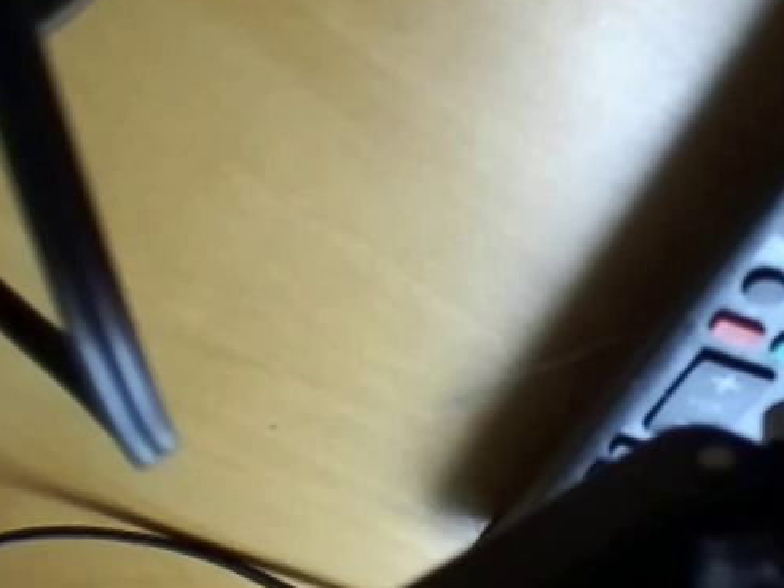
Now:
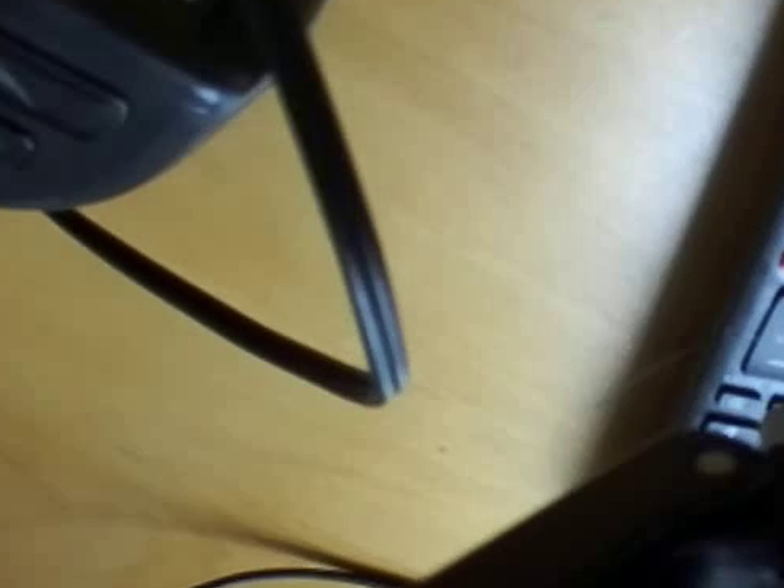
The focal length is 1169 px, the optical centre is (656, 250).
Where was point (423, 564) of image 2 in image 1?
[253, 538]
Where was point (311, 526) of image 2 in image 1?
[118, 486]
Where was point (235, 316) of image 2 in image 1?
[3, 294]
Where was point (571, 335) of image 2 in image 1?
[435, 329]
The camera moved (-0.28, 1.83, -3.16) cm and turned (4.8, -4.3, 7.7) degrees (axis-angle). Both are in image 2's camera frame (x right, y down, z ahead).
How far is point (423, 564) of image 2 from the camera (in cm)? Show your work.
Same point in image 1: (253, 538)
Lens distortion: small
Without the rotation = (253, 538) rotated by (-4.8, 4.3, -7.7) degrees = (388, 683)
Disparity in y = 683 - 564 = 119 px
Pixels from centre = 683 - 250 = 433 px
Depth = (focal length * move down - pixels from centre * move ahead) / disparity = (1169 * 1.83 - 433 * (-3.16)) / 119 = (2139.27 - (-1368.28)) / 119 = 3507.55 / 119 = 29.5 cm
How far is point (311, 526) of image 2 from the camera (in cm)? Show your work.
Same point in image 1: (118, 486)
Lens distortion: small
Without the rotation = (118, 486) rotated by (-4.8, 4.3, -7.7) degrees = (252, 645)
Disparity in y = 645 - 526 = 119 px
Pixels from centre = 645 - 250 = 395 px
Depth = (focal length * move down - pixels from centre * move ahead) / disparity = (1169 * 1.83 - 395 * (-3.16)) / 119 = (2139.27 - (-1248.2)) / 119 = 3387.47 / 119 = 28.5 cm
